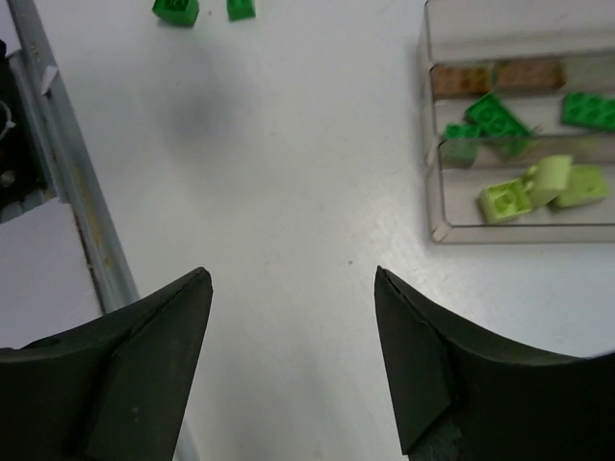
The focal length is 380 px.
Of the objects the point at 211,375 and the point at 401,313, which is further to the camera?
the point at 211,375

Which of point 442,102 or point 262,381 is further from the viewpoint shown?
point 442,102

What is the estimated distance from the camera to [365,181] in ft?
1.28

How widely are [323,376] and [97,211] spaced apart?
1.011ft

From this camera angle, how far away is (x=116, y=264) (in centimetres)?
40.1

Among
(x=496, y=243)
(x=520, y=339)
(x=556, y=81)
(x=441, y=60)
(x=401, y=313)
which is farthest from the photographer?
(x=441, y=60)

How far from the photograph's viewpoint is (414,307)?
0.10 metres

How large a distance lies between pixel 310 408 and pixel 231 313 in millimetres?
115

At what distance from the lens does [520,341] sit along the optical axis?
0.33m

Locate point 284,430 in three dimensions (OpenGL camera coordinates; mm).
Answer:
(-21, -179, -333)

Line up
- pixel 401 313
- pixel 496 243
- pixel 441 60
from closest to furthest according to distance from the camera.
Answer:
pixel 401 313
pixel 496 243
pixel 441 60

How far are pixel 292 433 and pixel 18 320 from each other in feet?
1.01

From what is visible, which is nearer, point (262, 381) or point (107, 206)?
point (262, 381)

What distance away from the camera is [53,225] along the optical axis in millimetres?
419

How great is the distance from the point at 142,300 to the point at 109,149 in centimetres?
40.3

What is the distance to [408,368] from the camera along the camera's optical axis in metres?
0.10

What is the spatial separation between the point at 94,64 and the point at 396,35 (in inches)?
14.94

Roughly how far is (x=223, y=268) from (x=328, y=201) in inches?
4.98

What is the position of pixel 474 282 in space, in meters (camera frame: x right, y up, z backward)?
(0.155, -0.048, -0.347)

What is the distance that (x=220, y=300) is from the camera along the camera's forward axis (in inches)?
14.73

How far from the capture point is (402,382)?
0.359 ft

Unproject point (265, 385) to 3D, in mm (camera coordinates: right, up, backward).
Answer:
(-39, -144, -346)

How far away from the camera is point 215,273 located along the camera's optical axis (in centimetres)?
38.3
